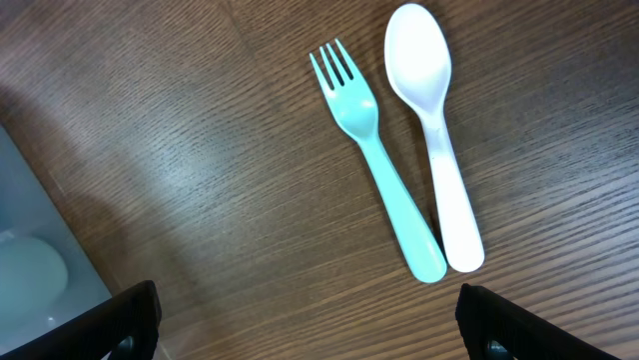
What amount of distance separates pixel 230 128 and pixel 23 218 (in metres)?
0.195

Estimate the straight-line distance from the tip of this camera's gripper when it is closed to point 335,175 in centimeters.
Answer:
11.8

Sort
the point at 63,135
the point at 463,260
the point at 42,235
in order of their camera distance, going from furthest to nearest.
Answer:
the point at 42,235 → the point at 63,135 → the point at 463,260

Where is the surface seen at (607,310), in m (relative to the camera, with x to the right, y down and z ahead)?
(0.183, 0.083, 0.202)

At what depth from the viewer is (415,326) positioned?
0.744 feet

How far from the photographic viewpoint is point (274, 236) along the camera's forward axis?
22.5cm

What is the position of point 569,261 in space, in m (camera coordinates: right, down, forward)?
(0.156, 0.051, 0.197)

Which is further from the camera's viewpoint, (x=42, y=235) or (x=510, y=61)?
(x=42, y=235)

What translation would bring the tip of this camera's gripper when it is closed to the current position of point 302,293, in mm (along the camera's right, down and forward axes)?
(-10, 48, 139)

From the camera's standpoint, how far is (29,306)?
0.228 m

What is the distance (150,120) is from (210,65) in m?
0.058

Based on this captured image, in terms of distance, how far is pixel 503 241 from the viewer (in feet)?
0.656

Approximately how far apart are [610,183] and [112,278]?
34.9 centimetres

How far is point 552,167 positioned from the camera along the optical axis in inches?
7.24

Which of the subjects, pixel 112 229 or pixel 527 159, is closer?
pixel 527 159

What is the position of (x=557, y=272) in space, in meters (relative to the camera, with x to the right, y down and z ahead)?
(0.150, 0.058, 0.200)

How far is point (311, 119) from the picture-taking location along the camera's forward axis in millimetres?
199

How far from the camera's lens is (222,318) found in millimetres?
252

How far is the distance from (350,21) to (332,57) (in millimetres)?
22

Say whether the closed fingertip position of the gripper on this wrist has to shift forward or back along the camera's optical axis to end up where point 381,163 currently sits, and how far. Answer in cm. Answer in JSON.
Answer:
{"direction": "forward", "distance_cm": 9.4}

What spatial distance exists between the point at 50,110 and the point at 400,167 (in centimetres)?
24.5

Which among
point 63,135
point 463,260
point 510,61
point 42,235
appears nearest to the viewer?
point 510,61

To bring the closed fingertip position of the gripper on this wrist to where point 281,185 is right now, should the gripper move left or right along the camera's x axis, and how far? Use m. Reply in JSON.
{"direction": "left", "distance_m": 0.023}

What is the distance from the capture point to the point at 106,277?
0.854 ft

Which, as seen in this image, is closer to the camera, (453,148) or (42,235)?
(453,148)

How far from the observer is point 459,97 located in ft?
0.595

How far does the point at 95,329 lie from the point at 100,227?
0.217 m
